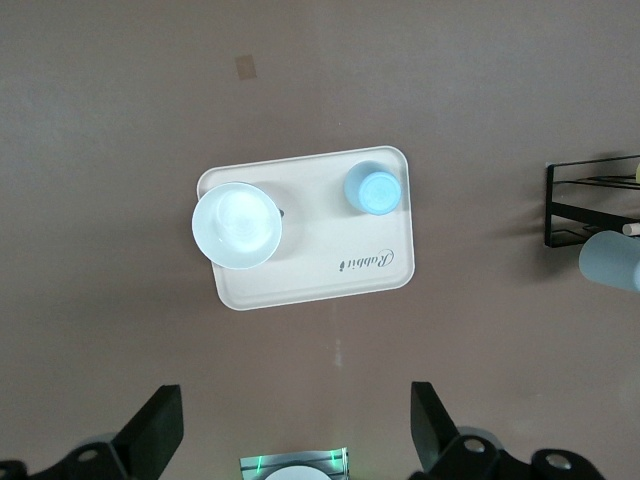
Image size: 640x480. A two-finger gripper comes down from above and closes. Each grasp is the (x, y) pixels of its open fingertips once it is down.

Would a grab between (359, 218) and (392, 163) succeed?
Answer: Yes

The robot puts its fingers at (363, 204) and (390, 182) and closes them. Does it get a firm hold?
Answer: No

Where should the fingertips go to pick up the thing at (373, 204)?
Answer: [[358, 215], [388, 163]]

